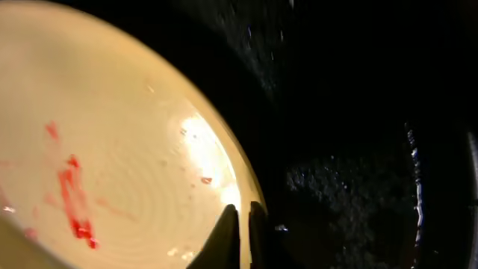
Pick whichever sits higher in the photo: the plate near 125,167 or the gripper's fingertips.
the plate near 125,167
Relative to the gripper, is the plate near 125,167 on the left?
yes
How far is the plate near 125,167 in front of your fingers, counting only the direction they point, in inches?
1.4 inches
